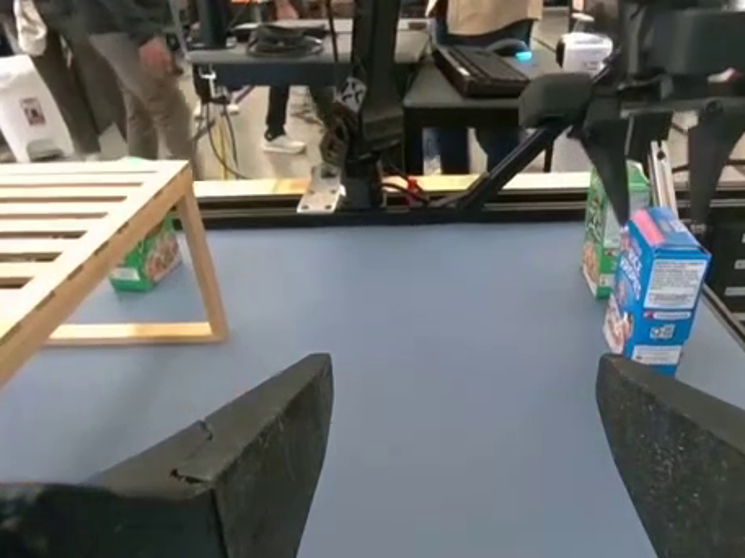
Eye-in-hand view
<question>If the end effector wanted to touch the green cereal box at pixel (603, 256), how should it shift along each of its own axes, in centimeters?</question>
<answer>Right by 16.8 centimeters, then down by 9.5 centimeters, then forward by 39.5 centimeters.</answer>
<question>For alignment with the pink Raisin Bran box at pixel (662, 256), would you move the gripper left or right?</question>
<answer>Right.</answer>
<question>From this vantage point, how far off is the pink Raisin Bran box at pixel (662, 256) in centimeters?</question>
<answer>About 37.0 centimeters.</answer>
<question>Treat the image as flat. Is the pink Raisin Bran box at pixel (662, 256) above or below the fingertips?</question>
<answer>Above.</answer>
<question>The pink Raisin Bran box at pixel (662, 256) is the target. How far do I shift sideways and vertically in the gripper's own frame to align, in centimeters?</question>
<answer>Right by 16.1 centimeters, then down by 5.3 centimeters.</answer>
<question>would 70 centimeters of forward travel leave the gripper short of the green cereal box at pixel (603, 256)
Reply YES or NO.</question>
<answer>NO.</answer>
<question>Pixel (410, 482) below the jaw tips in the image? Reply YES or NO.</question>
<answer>YES.</answer>
